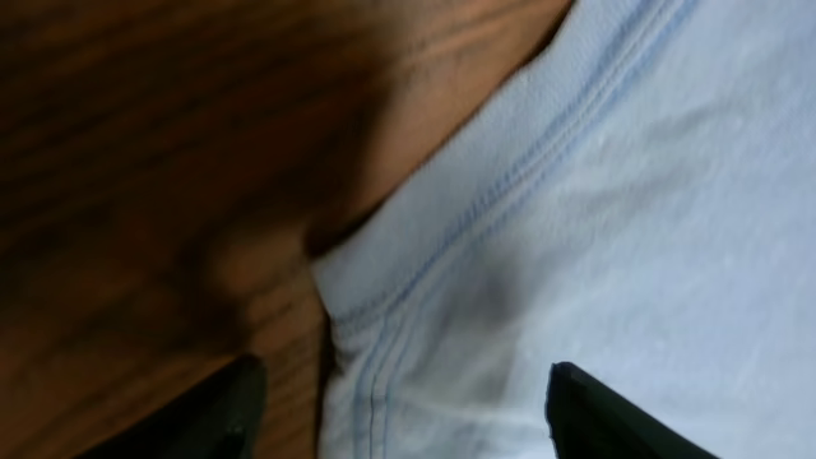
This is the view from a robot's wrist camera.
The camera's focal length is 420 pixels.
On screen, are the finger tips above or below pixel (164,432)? Above.
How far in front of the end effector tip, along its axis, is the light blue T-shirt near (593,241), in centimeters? 3.0 cm.
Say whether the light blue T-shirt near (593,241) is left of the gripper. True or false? False.
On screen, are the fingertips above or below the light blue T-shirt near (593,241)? Below.
